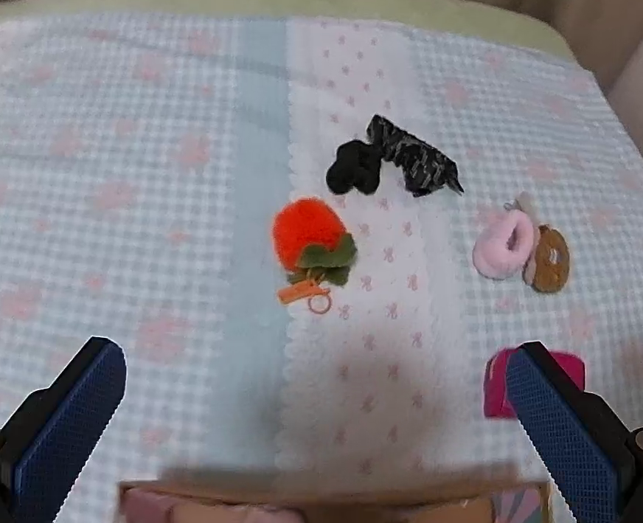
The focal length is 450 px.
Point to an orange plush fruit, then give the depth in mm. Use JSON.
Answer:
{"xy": [307, 236], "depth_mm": 460}

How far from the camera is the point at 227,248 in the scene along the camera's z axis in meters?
0.493

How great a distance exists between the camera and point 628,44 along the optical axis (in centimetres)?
80.0

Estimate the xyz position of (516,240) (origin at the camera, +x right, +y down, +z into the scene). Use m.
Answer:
(0.226, -0.021, 0.494)

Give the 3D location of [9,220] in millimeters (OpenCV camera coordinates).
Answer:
(-392, -43, 475)

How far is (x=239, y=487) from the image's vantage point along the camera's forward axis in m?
0.387

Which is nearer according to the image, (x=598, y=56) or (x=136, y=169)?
(x=136, y=169)

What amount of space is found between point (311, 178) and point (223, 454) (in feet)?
1.078

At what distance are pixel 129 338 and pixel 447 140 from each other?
1.539 ft

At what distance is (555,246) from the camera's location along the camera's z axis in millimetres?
490

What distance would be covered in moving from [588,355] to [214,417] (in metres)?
0.423

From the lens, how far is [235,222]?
507mm

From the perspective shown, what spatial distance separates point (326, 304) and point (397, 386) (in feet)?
0.373

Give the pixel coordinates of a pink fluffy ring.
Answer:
(502, 247)

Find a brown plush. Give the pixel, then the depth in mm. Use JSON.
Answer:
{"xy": [550, 258], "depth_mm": 486}

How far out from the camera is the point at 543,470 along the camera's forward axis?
0.409 meters

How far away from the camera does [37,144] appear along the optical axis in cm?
52.7

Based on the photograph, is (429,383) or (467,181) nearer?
(429,383)

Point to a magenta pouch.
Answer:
(568, 369)

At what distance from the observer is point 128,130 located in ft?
1.797

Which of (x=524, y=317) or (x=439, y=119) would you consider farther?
(x=439, y=119)
